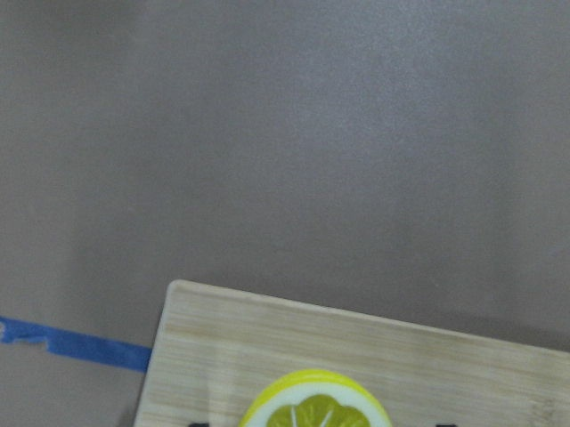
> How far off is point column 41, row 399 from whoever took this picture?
approximately 16.6 cm
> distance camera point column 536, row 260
approximately 19.5 cm
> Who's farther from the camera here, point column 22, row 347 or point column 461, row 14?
point column 461, row 14
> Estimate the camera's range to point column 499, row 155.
approximately 20.4 cm
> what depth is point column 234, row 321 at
approximately 16.2 cm
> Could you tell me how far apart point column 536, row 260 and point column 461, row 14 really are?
approximately 13.3 cm
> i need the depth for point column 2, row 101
approximately 19.0 cm
